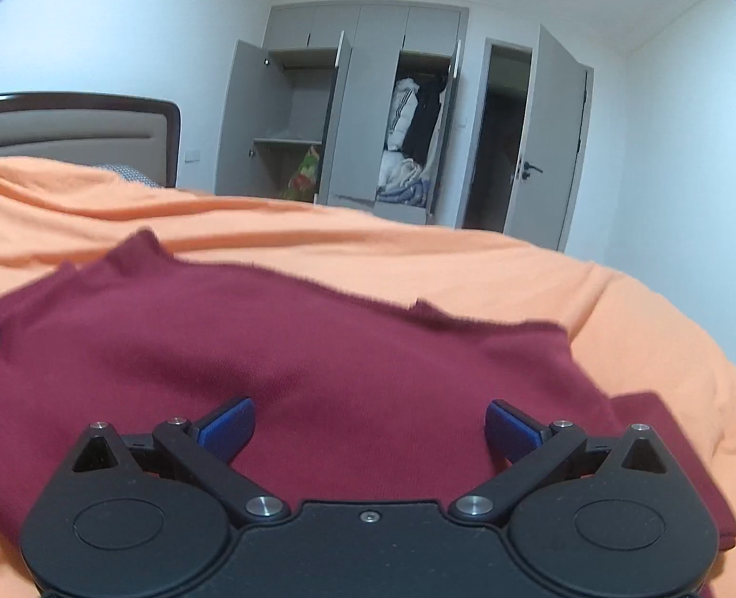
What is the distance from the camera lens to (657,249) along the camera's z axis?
160.2cm

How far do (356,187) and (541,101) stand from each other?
152.2cm

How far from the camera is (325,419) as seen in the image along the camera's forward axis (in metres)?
0.15

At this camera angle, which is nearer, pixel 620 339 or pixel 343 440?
pixel 343 440

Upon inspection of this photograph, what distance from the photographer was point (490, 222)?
3385 mm

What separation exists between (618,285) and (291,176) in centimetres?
318.1

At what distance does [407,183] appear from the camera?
2.65 meters

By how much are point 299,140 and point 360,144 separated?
0.58m

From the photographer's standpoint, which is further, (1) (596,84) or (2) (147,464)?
(1) (596,84)

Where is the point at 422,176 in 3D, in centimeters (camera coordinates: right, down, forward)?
(41.7, -95.2, 262.9)

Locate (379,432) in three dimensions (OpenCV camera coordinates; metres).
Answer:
(0.005, 0.058, 0.149)

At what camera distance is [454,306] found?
0.35 metres

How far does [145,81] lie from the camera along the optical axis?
5.256ft

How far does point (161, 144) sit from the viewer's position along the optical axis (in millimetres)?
1689

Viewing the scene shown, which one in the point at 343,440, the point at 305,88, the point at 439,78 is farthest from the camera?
the point at 305,88

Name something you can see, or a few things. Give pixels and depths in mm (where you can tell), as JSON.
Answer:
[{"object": "sheet", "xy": [461, 260], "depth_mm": 530}, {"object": "padded headboard", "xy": [79, 126]}, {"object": "open grey wardrobe", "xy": [366, 121], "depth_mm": 2539}, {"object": "open door", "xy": [548, 140], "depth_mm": 1977}]

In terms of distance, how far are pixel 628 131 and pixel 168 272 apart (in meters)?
3.04

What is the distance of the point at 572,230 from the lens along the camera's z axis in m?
2.42
